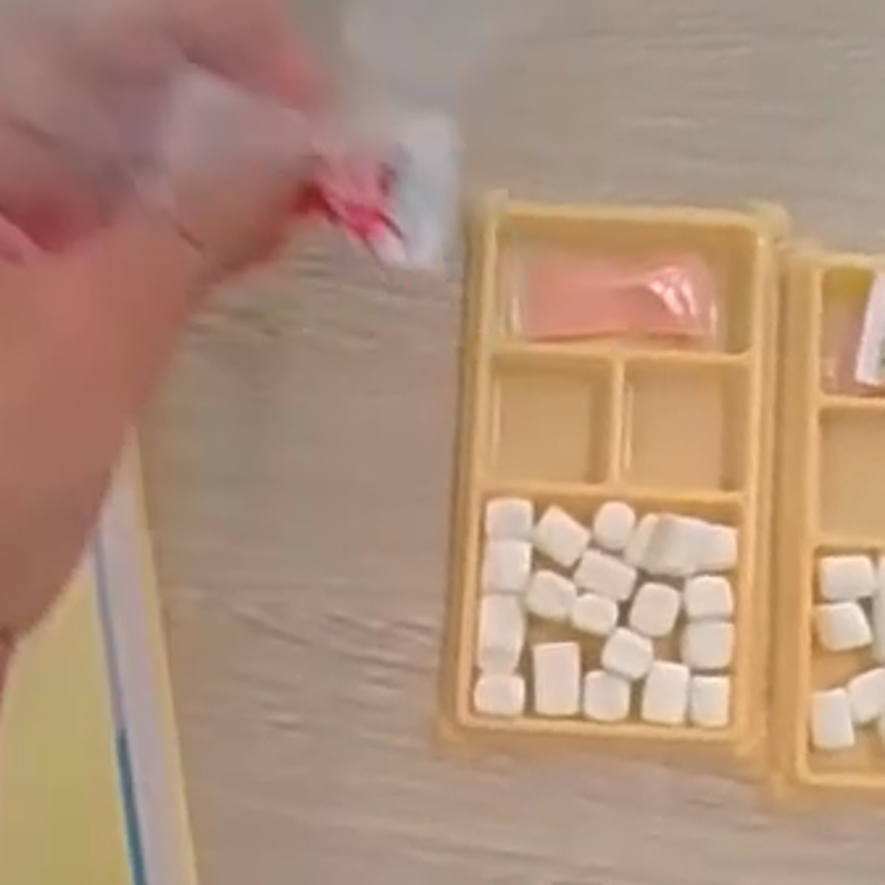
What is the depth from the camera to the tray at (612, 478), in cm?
37.5
